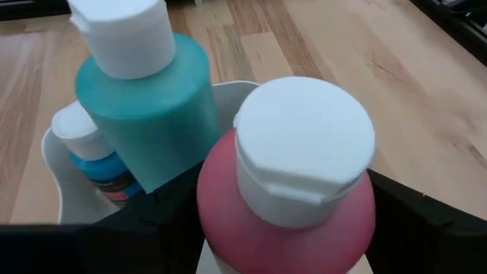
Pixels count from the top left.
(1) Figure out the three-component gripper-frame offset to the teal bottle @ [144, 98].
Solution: Left by 4.9 centimeters, then up by 3.1 centimeters, then back by 0.4 centimeters
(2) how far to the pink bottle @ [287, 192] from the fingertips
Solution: 5.2 centimeters
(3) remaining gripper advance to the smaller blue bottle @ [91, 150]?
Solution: 2.9 centimeters
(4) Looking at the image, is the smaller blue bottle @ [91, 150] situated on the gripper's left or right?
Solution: Left
